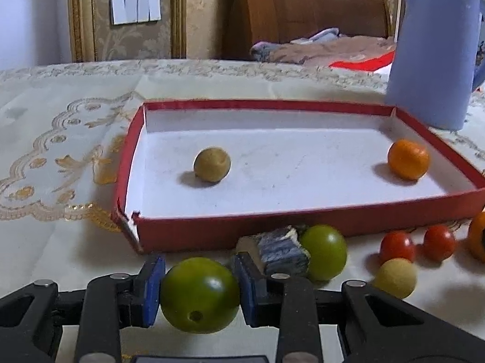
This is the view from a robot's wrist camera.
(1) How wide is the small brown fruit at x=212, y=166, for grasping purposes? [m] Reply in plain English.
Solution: Edge to edge, the small brown fruit at x=212, y=166 spans 0.029 m.
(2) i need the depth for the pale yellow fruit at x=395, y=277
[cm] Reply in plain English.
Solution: The pale yellow fruit at x=395, y=277 is at a depth of 17.7 cm.
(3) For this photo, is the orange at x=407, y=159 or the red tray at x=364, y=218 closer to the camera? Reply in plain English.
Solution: Of the red tray at x=364, y=218 and the orange at x=407, y=159, the one nearer the lens is the red tray.
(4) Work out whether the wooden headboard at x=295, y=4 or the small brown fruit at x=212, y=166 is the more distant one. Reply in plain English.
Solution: Comparing the wooden headboard at x=295, y=4 with the small brown fruit at x=212, y=166, the object at greater depth is the wooden headboard.
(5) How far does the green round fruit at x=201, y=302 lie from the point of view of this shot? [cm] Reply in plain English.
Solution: The distance between the lens and the green round fruit at x=201, y=302 is 12.3 cm.
